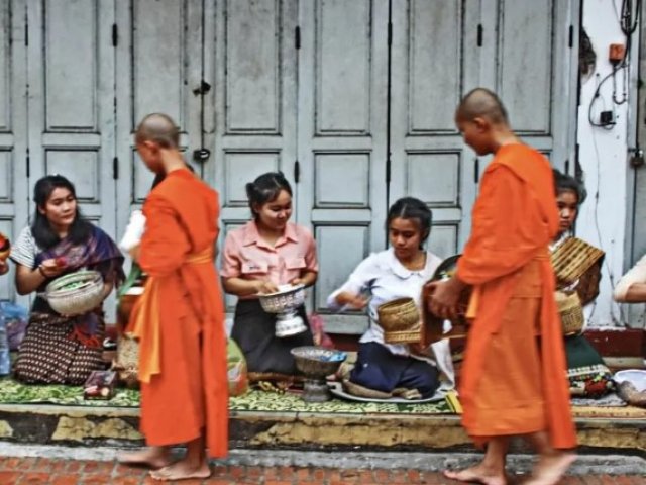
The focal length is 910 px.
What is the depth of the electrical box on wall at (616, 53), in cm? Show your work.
Edge pixels: (615, 43), (615, 65)
Actual span ≈ 14.8 cm
Span in pixels = 65 - 43 = 22 px
Distance = focal length · actual span / span in pixels = 910 · 14.8 / 22 = 612.2 cm
